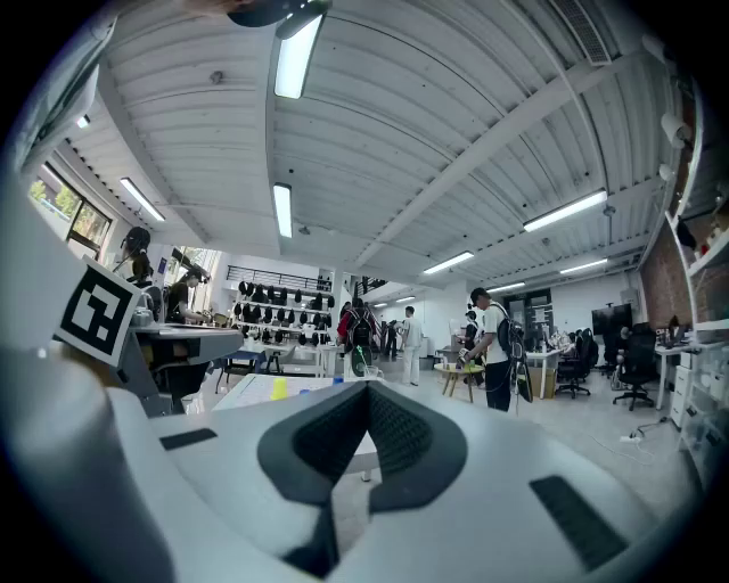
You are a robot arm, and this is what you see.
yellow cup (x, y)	(279, 388)
